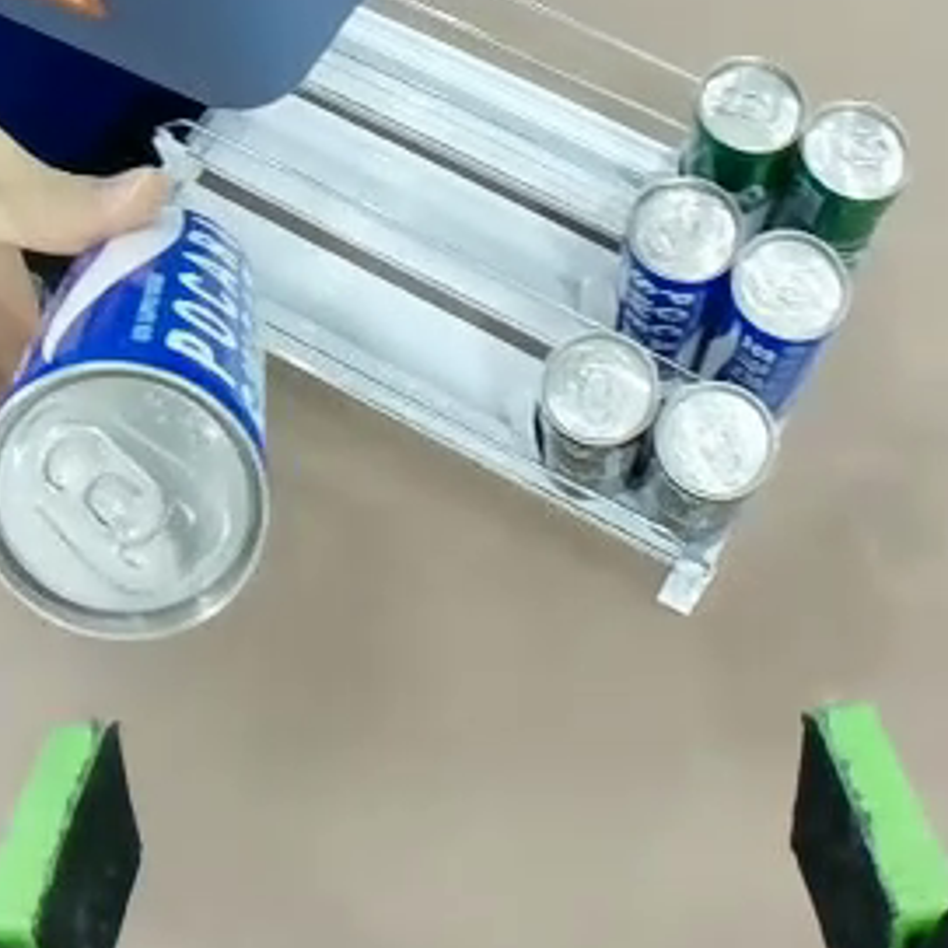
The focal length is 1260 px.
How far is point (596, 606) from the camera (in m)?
0.630
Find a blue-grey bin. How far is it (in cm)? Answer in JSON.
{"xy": [218, 1], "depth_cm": 39.5}
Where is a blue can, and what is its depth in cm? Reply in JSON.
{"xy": [683, 229], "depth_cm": 54.5}
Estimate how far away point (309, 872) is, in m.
0.589
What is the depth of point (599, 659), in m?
0.621
